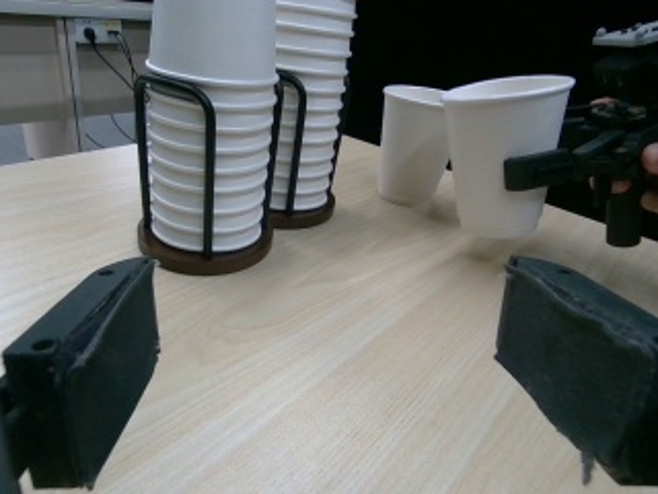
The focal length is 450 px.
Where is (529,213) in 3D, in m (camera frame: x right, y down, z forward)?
(0.148, -0.025, 0.343)

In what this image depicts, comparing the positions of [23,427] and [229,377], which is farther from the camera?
[229,377]

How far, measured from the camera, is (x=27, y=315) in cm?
24.0

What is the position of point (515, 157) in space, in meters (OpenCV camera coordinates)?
(0.128, -0.062, 0.318)

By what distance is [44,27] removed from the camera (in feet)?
3.042

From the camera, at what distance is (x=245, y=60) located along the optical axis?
24.8cm

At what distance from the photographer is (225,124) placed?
0.256 m

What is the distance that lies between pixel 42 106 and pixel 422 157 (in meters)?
0.982

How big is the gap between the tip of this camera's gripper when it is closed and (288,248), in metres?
0.241

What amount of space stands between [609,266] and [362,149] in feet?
1.037

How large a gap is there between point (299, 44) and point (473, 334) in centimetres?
22.4

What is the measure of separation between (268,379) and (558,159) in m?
0.240

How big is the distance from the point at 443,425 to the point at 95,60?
1.143 m

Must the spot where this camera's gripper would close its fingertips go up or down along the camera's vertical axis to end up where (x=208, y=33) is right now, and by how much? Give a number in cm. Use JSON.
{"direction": "up", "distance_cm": 12.1}

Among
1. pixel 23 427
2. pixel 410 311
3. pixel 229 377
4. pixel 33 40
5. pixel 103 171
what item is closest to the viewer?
pixel 23 427

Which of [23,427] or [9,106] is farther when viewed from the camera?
[9,106]

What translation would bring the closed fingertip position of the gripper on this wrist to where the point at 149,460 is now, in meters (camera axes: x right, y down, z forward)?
(-0.078, 0.085, 0.070)

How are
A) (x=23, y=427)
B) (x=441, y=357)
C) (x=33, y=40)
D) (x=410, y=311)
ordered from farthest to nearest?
(x=33, y=40), (x=410, y=311), (x=441, y=357), (x=23, y=427)

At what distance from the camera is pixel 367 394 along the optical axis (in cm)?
23.8

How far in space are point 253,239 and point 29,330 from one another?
254 millimetres

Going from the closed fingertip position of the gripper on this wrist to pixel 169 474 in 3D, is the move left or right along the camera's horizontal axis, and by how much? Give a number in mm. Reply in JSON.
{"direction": "left", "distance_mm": 68}

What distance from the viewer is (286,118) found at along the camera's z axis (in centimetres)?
32.0

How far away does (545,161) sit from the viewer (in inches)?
12.26

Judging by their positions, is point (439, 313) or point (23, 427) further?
point (439, 313)

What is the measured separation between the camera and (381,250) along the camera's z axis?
1.220 feet

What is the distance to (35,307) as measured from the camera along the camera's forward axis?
24.7cm

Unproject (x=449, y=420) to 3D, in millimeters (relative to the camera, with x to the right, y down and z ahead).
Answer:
(61, 88, 232)
